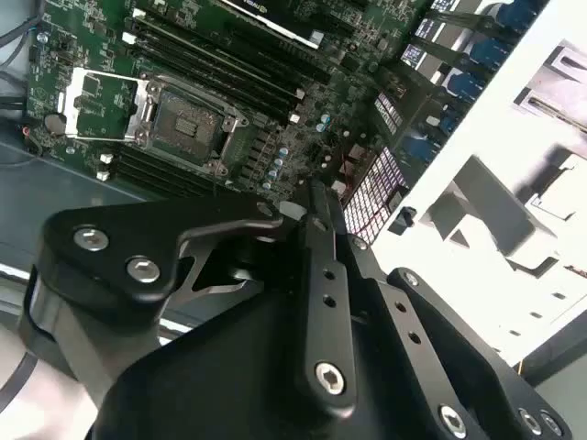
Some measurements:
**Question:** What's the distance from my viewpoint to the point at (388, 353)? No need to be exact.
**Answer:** 8 centimeters

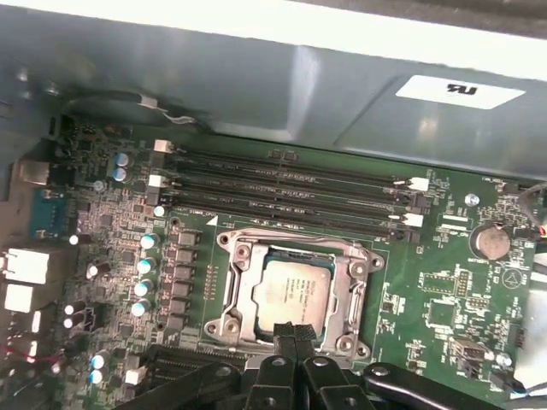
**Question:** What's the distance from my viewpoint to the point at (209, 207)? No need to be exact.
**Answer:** 21 centimeters

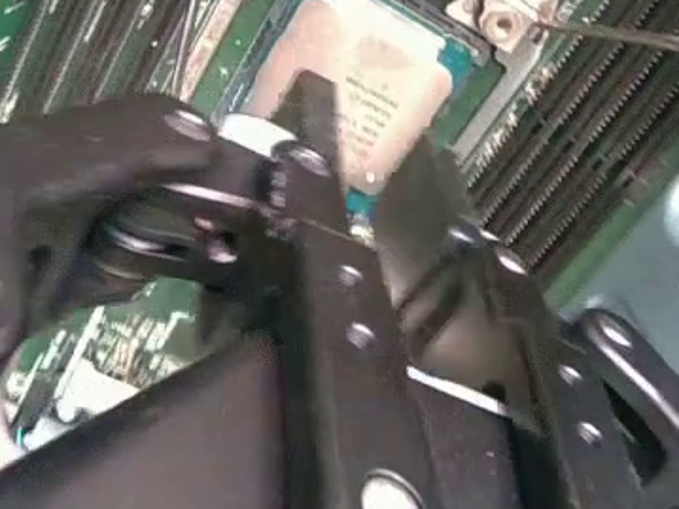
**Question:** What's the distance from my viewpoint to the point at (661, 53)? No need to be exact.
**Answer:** 19 centimeters

